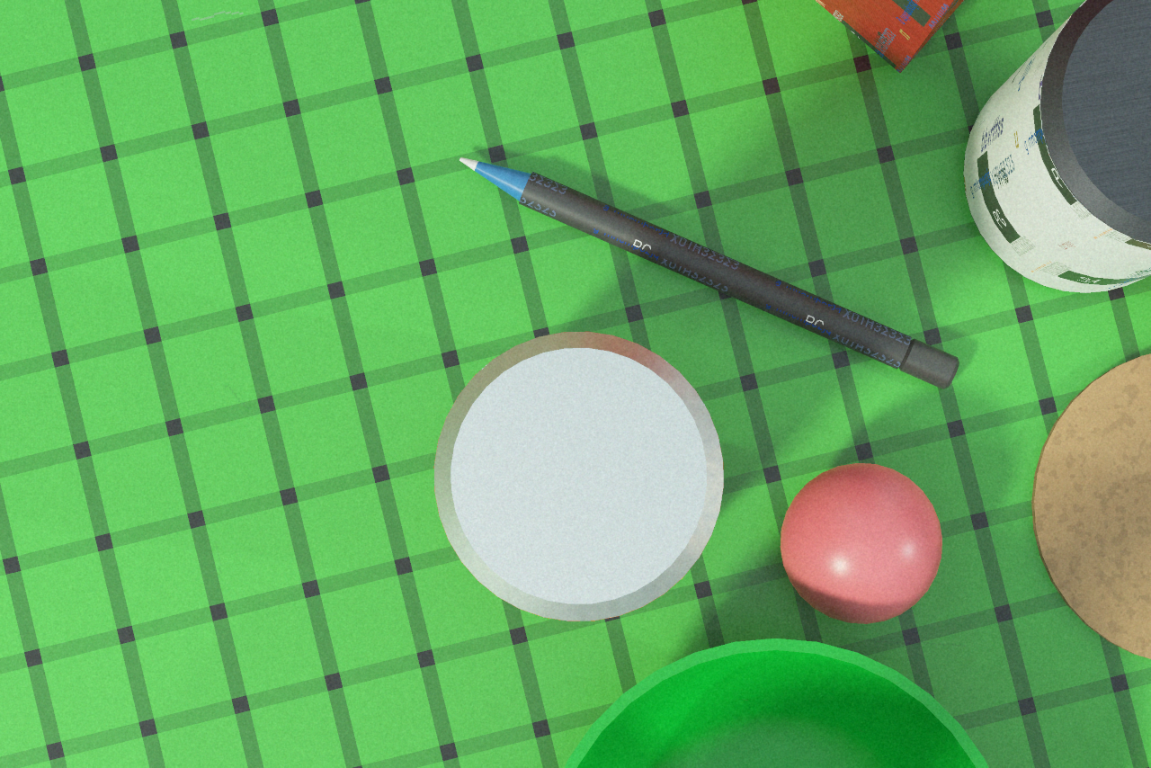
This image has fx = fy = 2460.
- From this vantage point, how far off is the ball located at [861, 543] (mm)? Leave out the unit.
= 635
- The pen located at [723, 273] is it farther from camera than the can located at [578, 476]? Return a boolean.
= True
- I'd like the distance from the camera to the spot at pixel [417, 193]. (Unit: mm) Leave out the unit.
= 683
